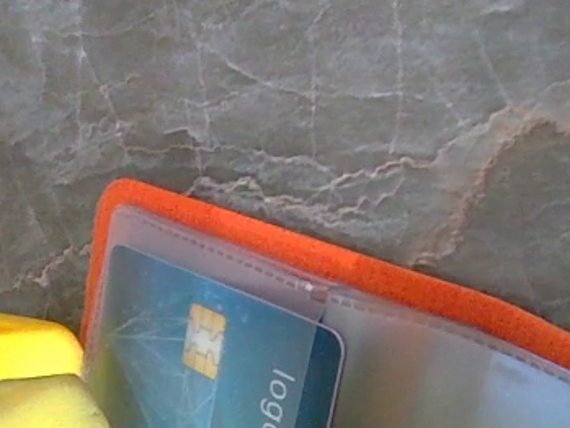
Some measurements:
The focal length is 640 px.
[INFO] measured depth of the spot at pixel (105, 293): 126 mm
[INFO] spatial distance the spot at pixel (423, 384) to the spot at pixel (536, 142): 37 mm
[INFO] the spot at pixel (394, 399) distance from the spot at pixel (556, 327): 25 mm
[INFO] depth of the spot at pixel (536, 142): 83 mm
